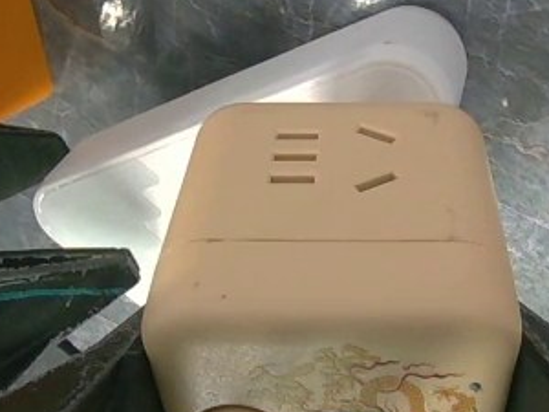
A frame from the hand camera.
Checking: how far is the spot at pixel [149, 114] from my camera right now? Use a full sentence.
Answer: The spot at pixel [149, 114] has a depth from the camera of 21.0 centimetres.
Could you estimate how far the spot at pixel [196, 191] is from the camera? Use a full sentence.
Answer: The camera depth at the spot at pixel [196, 191] is 12.3 centimetres.
Is the separation between the spot at pixel [246, 198] and the camera under 20 centimetres? (Y/N)
Answer: Y.
How far is the spot at pixel [361, 268] from me, looking through this camera? Use a full sentence.
Answer: As far as I can tell, the spot at pixel [361, 268] is 10.6 centimetres from the camera.
